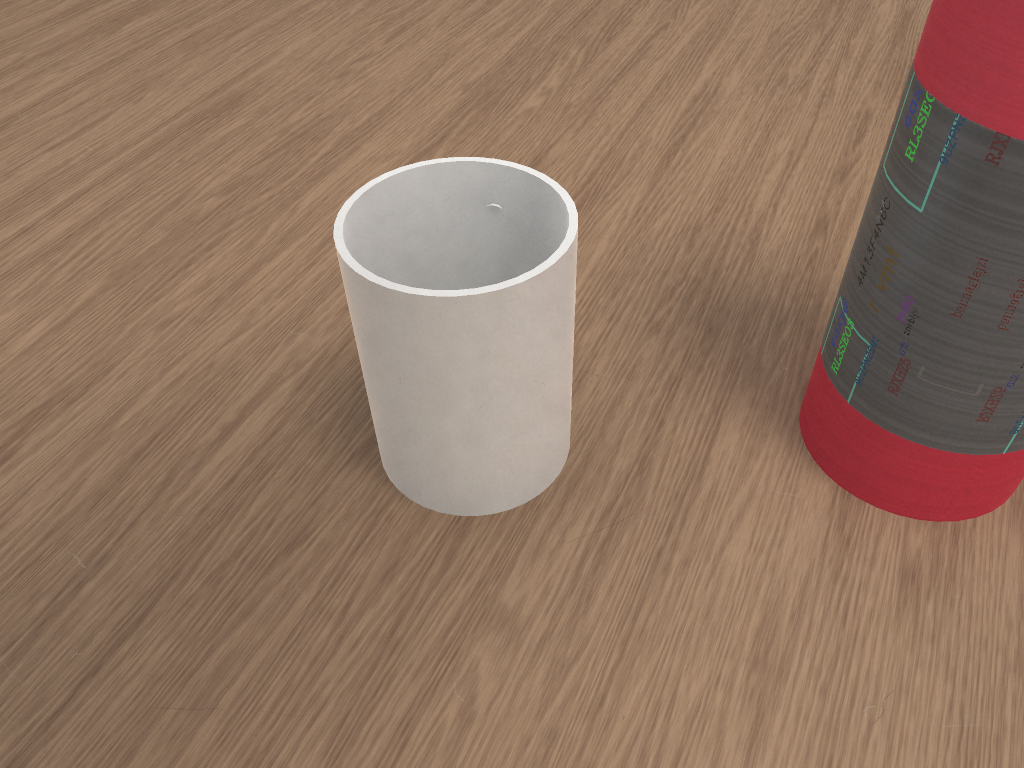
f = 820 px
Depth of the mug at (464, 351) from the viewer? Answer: 26.2 centimeters.
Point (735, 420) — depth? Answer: 35.6 centimeters.
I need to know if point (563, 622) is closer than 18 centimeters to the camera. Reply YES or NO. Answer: NO.
